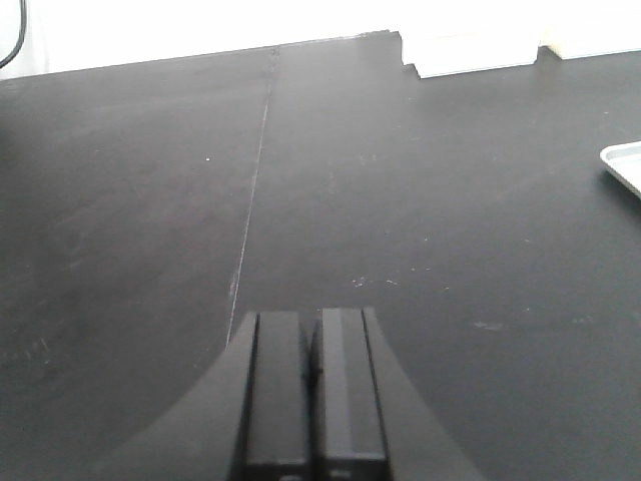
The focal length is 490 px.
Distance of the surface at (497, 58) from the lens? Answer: 56 centimeters
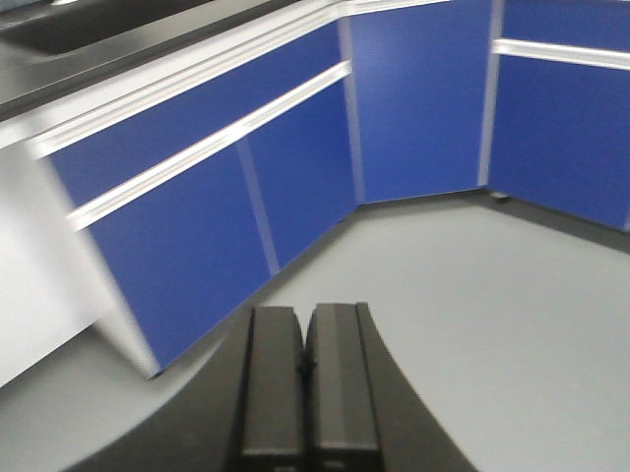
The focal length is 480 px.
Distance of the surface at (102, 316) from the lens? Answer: 117 centimeters
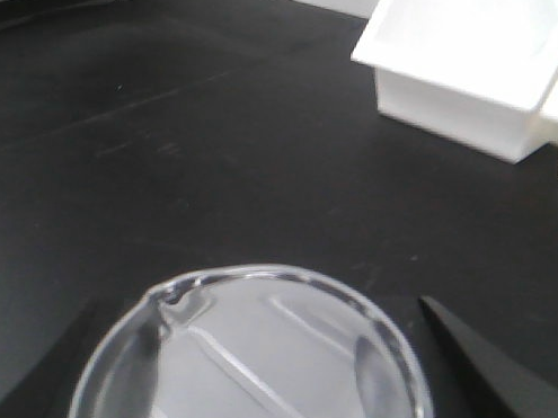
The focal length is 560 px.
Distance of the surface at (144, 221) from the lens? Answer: 38 centimeters
